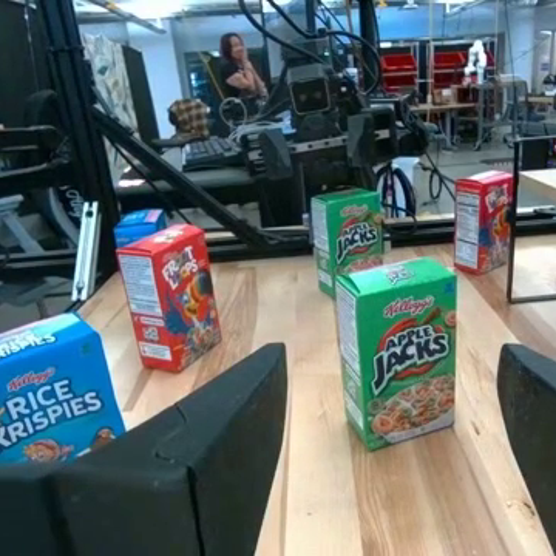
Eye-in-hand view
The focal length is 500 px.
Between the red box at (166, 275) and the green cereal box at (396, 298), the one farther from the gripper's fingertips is the red box.
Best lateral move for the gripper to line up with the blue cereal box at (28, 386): left.
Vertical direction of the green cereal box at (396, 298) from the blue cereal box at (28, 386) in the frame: up
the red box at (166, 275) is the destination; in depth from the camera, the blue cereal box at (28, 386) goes farther
